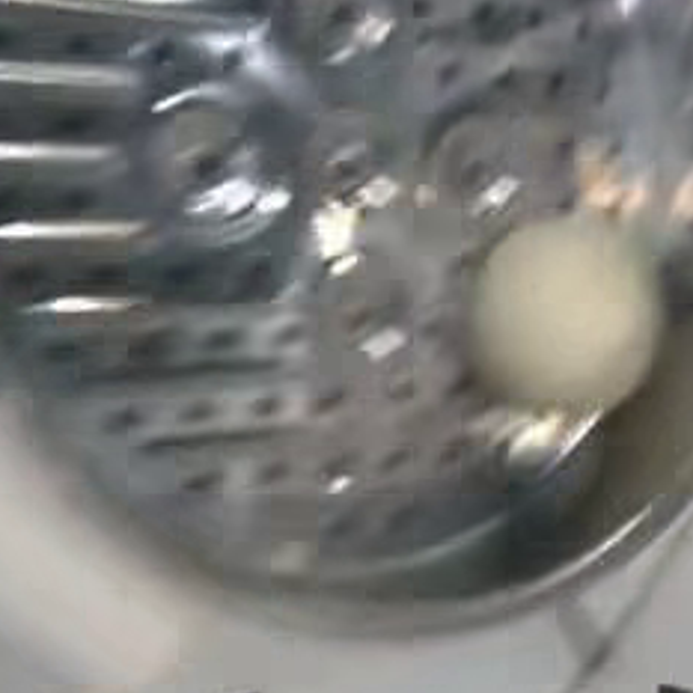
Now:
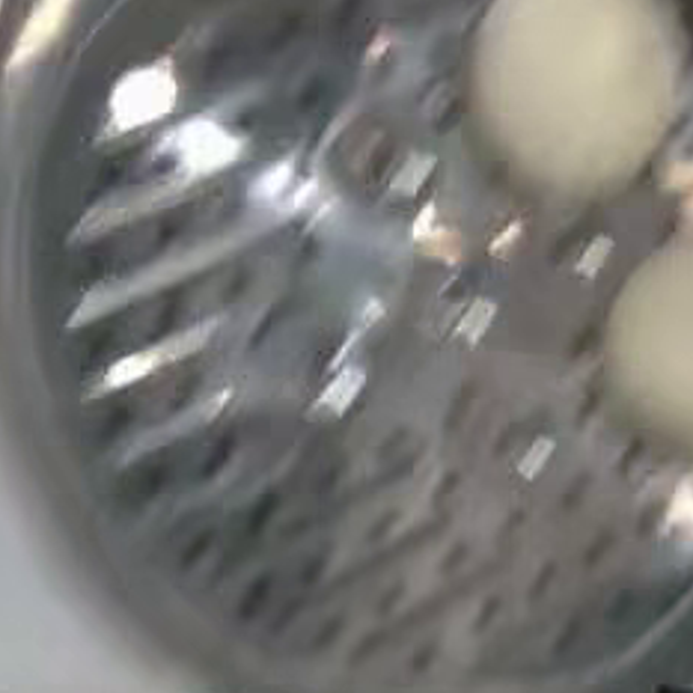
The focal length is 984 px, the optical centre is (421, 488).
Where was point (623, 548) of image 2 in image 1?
[421, 464]
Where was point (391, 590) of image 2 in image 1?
[196, 406]
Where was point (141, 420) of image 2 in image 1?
[17, 127]
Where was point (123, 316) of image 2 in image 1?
[41, 19]
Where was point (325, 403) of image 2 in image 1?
[205, 201]
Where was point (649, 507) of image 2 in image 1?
[459, 437]
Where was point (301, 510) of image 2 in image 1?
[141, 290]
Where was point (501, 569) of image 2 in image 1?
[306, 433]
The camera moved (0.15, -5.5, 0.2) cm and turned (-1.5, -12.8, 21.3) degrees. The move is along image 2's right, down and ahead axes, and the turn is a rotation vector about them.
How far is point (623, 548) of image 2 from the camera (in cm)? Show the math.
In image 1: (421, 464)
Lens distortion: small
Corrected for the turn = (421, 464) rotated by (1.5, 12.8, -21.3) degrees = (626, 398)
Shift in y = 398 - 548 = -150 px
Pixels from centre = 398 - 488 = -90 px
Depth = (focal length × move down - pixels from centre × move ahead) / shift = (984 × (-5.5) - (-90) × 0.2) / (-150) = (-5412 - (-18)) / (-150) = -5394 / (-150) = 36.0 cm
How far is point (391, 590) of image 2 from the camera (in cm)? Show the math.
In image 1: (196, 406)
Lens distortion: small
Corrected for the turn = (196, 406) rotated by (1.5, 12.8, -21.3) degrees = (396, 428)
Shift in y = 428 - 590 = -162 px
Pixels from centre = 428 - 488 = -60 px
Depth = (focal length × move down - pixels from centre × move ahead) / shift = (984 × (-5.5) - (-60) × 0.2) / (-162) = (-5412 - (-12)) / (-162) = -5400 / (-162) = 33.3 cm
